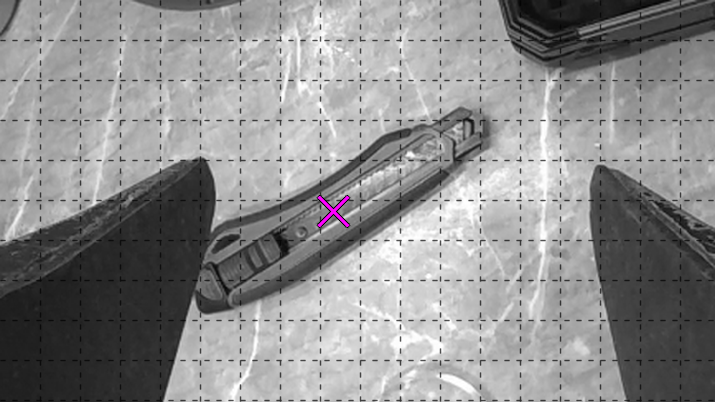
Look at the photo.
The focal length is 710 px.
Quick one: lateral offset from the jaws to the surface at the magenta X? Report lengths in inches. 1.5 inches to the left
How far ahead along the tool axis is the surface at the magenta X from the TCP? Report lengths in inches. 3.4 inches
